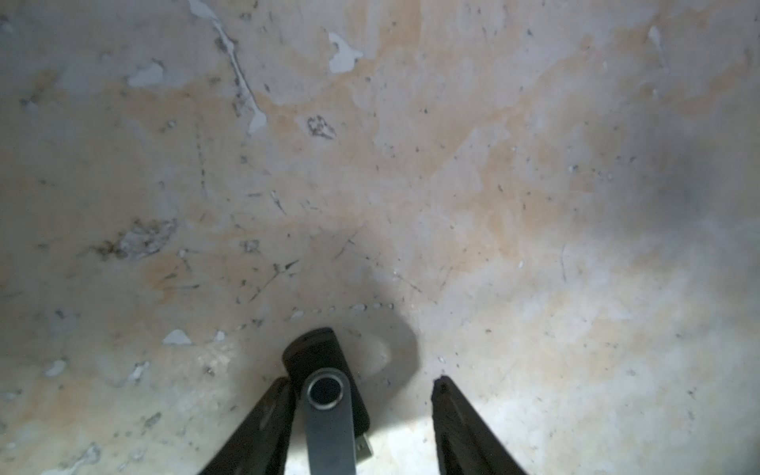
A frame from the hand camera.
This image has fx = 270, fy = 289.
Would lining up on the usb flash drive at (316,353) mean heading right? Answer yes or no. no
